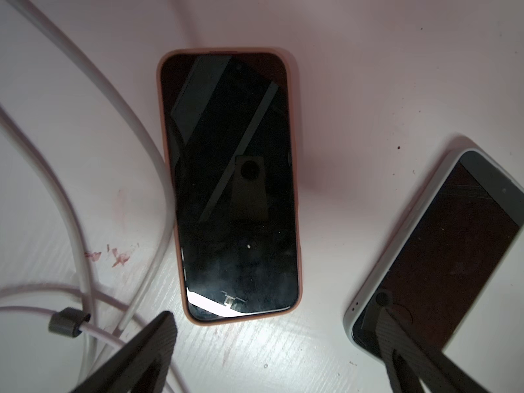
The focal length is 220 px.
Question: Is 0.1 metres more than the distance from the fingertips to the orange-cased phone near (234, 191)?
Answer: yes

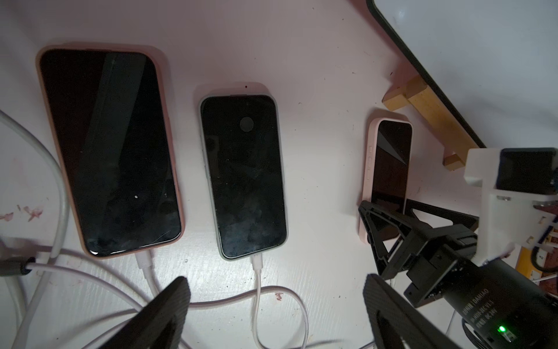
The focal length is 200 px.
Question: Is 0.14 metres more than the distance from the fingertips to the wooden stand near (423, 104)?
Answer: no

